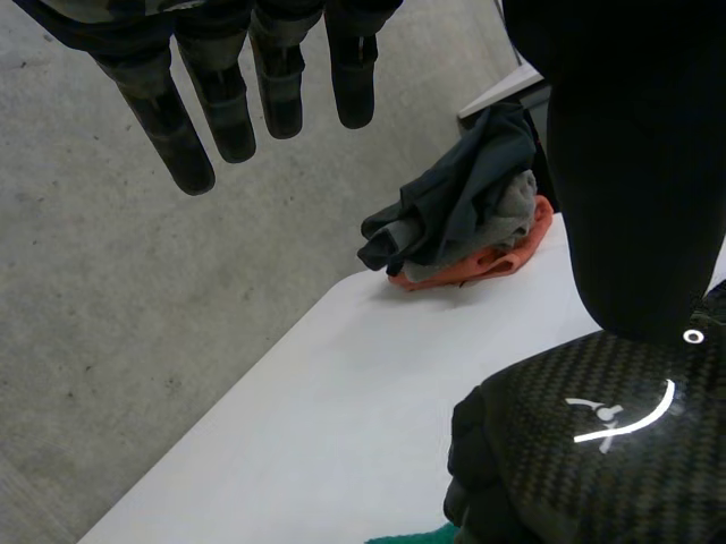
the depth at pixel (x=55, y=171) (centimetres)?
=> Roughly 61.9 cm.
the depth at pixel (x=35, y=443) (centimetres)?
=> Roughly 54.2 cm.
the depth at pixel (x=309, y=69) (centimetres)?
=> Roughly 108.5 cm.
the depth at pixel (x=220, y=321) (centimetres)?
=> Roughly 76.8 cm.
